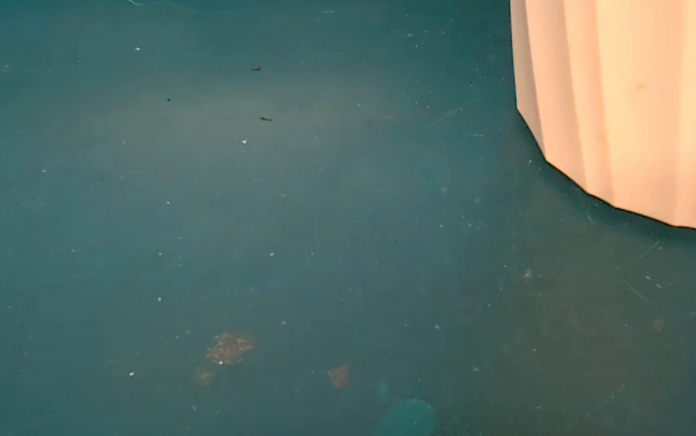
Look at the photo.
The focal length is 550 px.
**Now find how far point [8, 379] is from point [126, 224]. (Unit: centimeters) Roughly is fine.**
7 cm

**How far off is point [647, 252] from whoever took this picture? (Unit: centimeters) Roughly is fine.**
21 cm

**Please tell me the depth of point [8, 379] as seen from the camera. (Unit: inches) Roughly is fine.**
8 in

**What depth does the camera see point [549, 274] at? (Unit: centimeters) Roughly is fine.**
21 cm

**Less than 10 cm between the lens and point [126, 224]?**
no

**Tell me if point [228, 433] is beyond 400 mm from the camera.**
no

